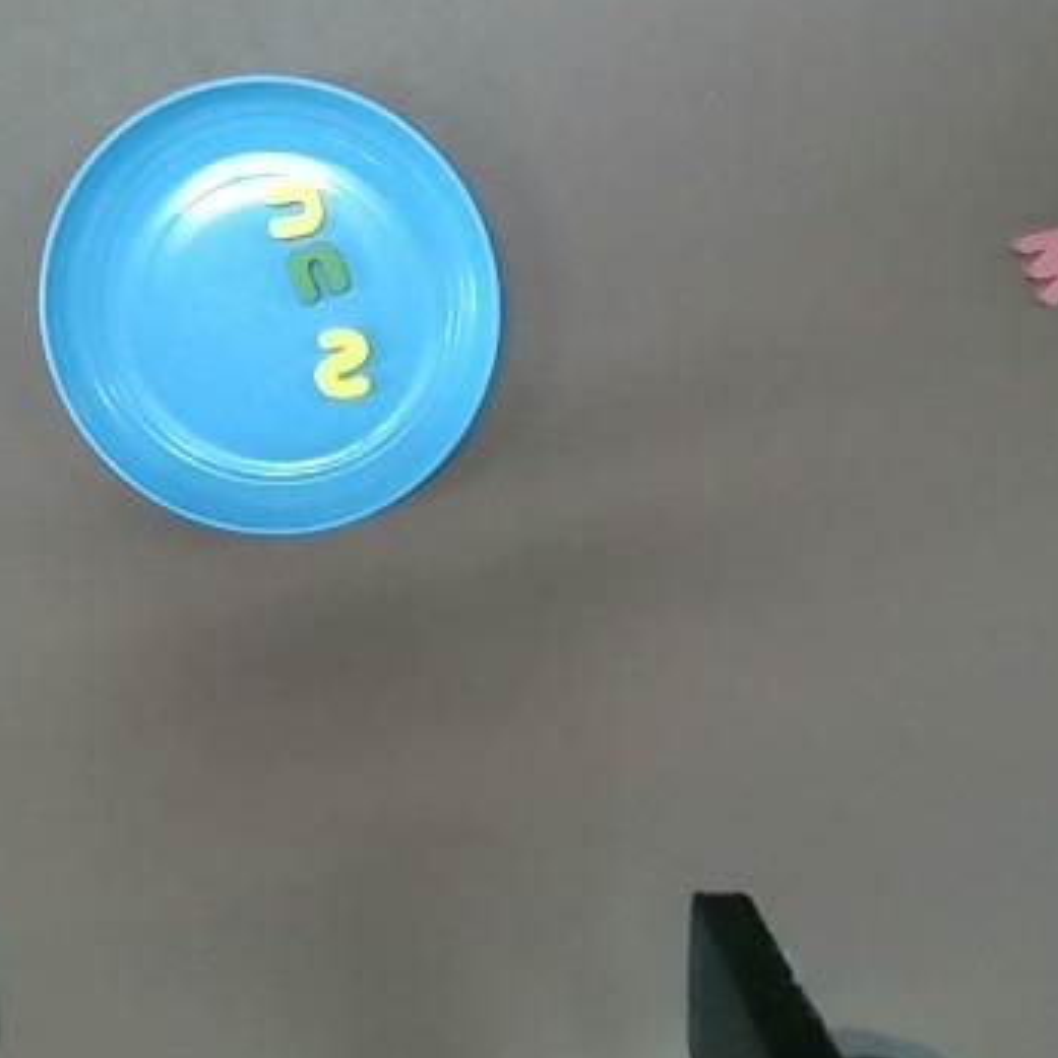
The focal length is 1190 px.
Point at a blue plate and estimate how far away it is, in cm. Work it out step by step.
Location: (169, 336)
Endpoints: (38, 306), (501, 306)
Apparent size = 501 − 38 = 463 px
True size ≈ 19.9 cm
Depth = focal length × true size / apparent size = 1190 × 19.9 / 463 = 51.1 cm
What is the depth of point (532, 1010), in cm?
62.5
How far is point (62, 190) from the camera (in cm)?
51.6
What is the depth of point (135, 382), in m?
0.528
